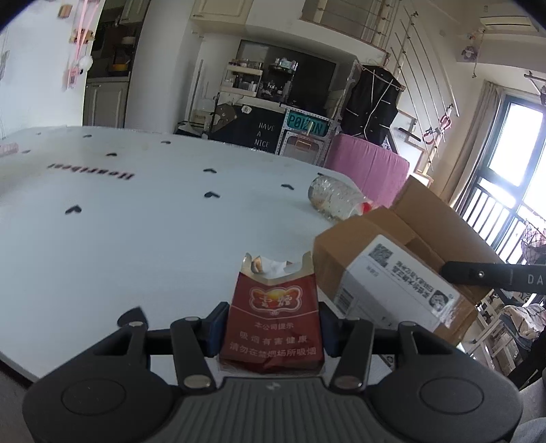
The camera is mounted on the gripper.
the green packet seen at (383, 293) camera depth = Not in frame.
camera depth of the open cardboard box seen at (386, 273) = 15.8 cm.
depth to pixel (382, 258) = 16.4 cm.
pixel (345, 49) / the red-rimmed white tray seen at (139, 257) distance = Not visible.
